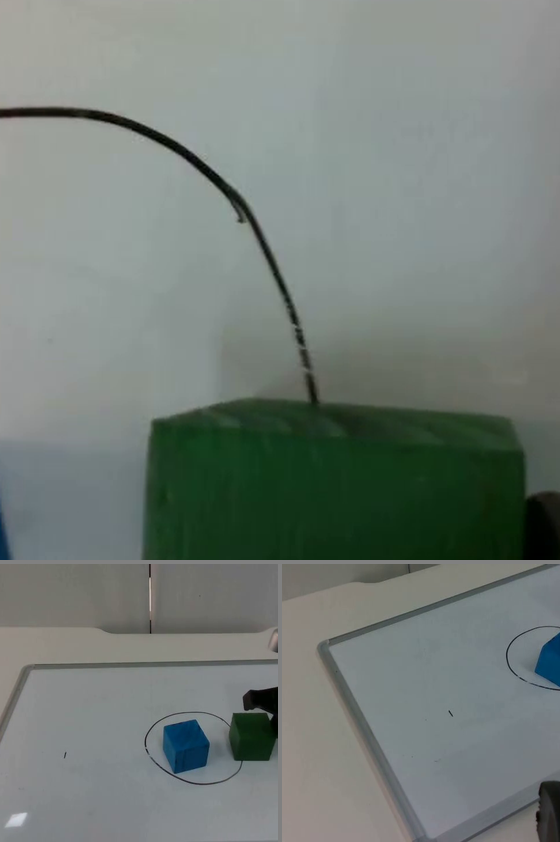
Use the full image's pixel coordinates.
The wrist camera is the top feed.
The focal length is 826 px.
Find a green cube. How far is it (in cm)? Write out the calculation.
Position in the image: (331, 525)
Opposite edges: (146, 515), (523, 515)
Size in the image = 523 - 146 = 377 px
Real size: about 4.9 cm
Distance = focal length * real size / size in the image = 826 * 4.9 / 377 = 10.7 cm
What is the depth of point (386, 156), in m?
0.155
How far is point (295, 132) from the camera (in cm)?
15.9
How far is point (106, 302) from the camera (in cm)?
16.8
